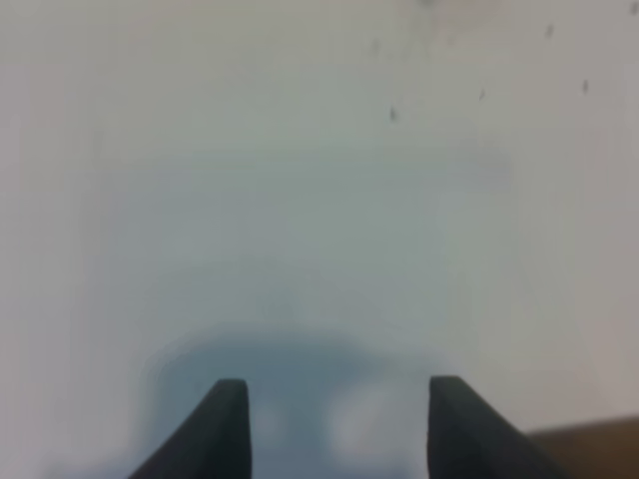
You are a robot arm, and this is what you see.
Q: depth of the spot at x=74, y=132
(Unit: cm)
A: Around 43.4 centimetres.
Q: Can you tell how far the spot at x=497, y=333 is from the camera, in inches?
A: Close to 14.8 inches.
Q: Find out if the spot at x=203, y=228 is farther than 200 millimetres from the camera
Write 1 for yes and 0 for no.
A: 1
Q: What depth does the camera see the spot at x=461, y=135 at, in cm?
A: It's about 43.7 centimetres away.
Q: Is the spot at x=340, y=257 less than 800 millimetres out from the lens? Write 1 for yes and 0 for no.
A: 1
